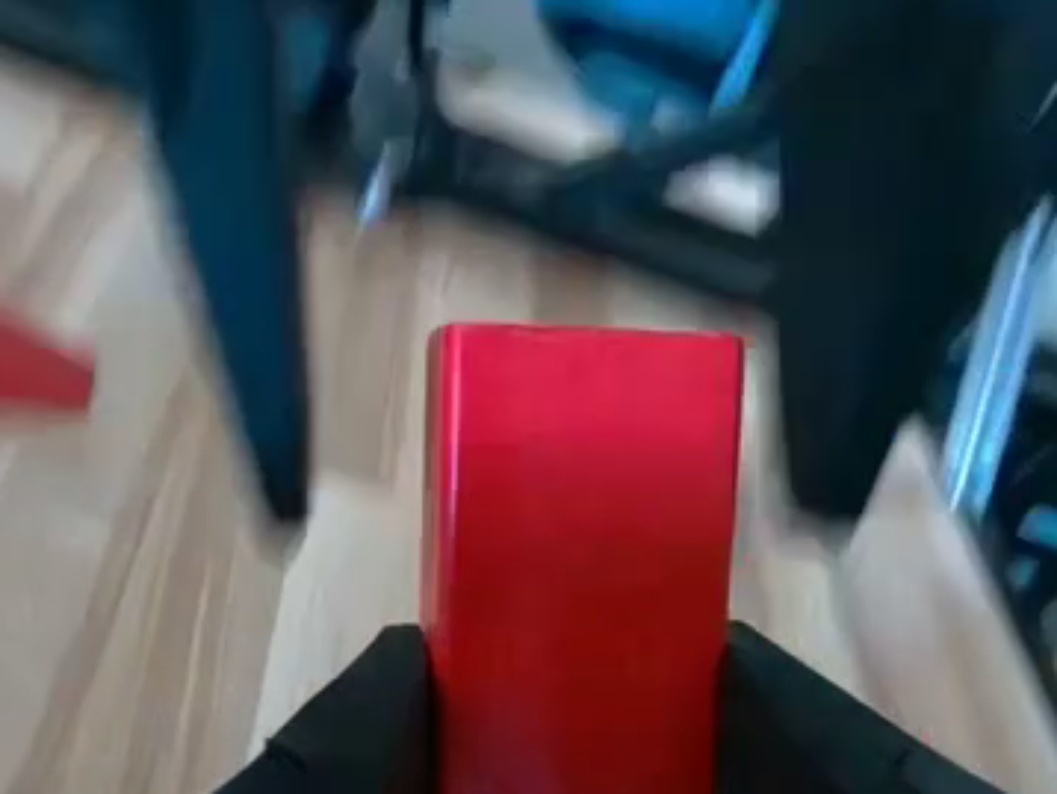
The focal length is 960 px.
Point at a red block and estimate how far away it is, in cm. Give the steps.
Position in the image: (580, 414)
Edge pixels: (427, 623), (725, 633)
Span in pixels = √((725 − 427)² + (633 − 623)²) = 298 px
Physical span ≈ 3.0 cm
Depth = focal length × physical span ÷ span in pixels = 960 × 3.0 ÷ 298 = 9.7 cm
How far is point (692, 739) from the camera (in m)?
0.094
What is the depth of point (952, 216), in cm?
9.5
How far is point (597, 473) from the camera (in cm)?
9.3
